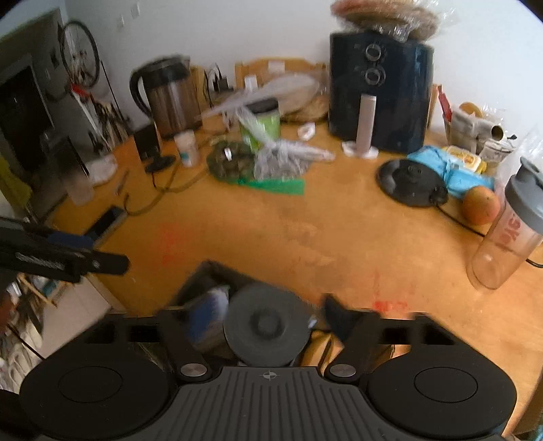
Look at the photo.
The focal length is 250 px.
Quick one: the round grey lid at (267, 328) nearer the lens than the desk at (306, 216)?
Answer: yep
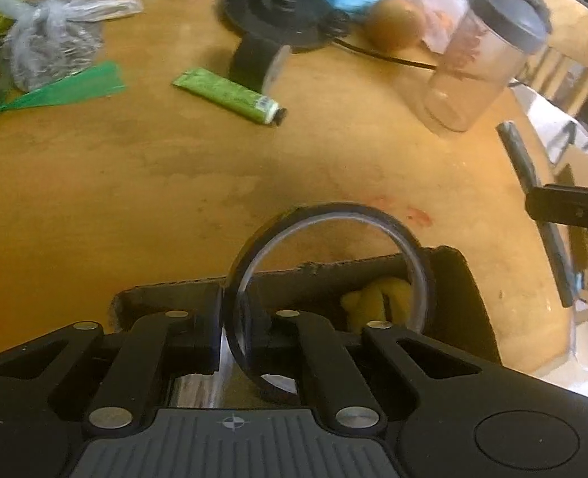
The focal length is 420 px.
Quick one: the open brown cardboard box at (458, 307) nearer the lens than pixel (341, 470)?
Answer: nope
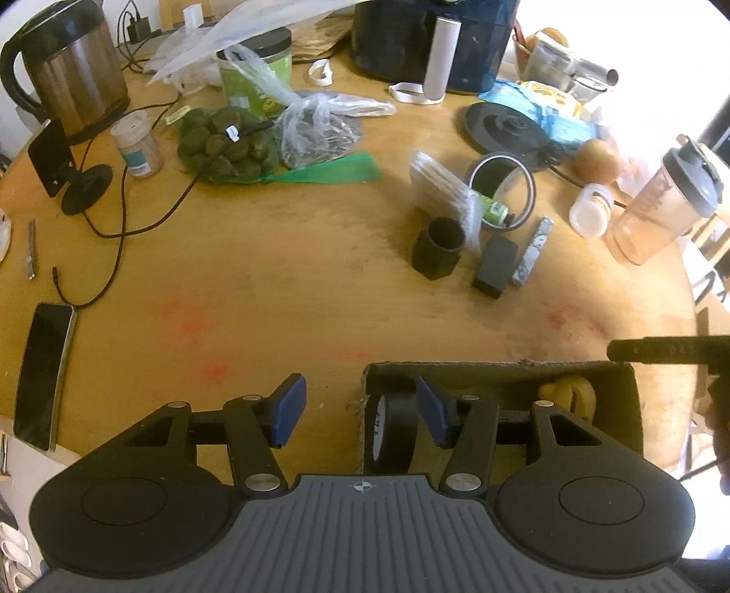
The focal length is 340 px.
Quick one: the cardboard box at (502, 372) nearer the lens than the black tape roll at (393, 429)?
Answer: nope
